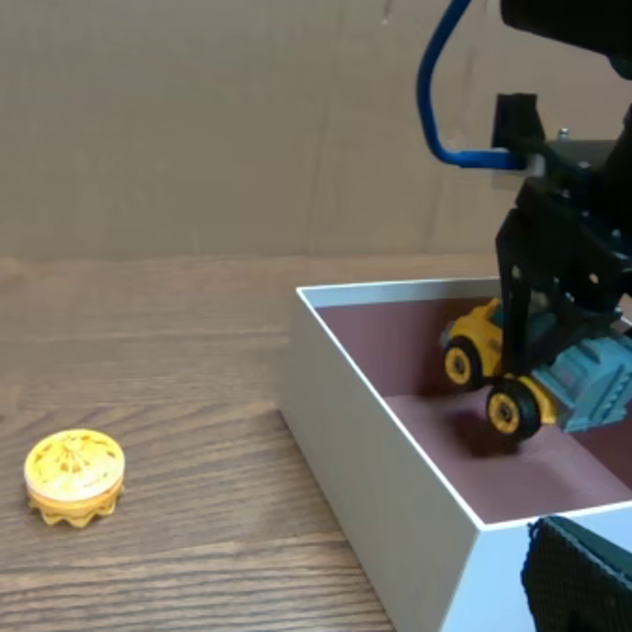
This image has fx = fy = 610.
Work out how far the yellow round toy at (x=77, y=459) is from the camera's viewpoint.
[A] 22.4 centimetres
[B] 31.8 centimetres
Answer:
B
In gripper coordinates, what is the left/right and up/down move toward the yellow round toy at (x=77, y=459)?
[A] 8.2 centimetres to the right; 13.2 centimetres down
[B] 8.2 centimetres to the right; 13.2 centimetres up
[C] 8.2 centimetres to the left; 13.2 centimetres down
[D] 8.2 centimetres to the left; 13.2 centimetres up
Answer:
C
